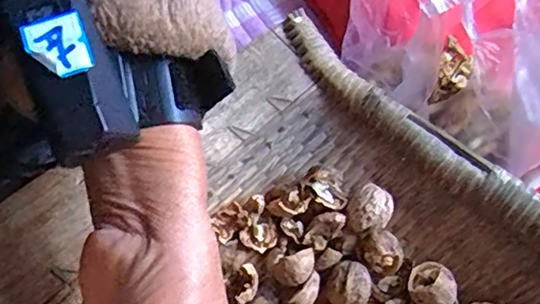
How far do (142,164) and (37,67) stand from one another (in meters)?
0.061

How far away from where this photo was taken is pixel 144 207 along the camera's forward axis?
25.0 cm

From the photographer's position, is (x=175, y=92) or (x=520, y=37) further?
(x=520, y=37)

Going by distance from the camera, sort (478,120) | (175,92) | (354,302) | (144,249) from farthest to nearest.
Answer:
(478,120), (354,302), (175,92), (144,249)

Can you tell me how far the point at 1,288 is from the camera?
0.294 meters

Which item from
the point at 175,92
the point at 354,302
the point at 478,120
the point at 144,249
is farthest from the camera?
the point at 478,120

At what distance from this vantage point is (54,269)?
306 mm

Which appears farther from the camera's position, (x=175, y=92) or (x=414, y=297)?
(x=414, y=297)

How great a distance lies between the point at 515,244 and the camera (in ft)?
1.171

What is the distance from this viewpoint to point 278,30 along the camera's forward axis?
415 millimetres

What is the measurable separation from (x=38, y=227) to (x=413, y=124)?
0.246 meters

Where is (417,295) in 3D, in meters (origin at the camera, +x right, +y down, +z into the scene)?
(0.100, 0.097, 0.364)

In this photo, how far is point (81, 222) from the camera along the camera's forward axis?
319 millimetres

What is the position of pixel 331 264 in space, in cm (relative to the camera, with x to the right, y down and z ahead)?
(4.2, 7.6, 36.8)

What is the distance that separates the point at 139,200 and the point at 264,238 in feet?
0.421

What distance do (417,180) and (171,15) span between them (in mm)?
212

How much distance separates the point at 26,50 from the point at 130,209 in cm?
7.8

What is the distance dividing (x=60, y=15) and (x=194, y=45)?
0.060m

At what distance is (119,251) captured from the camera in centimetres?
24.3

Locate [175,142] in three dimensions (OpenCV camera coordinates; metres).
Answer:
(-0.043, -0.004, 0.260)

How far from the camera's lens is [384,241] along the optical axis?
367 mm

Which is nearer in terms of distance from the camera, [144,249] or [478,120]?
[144,249]

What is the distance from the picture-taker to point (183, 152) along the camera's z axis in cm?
25.9
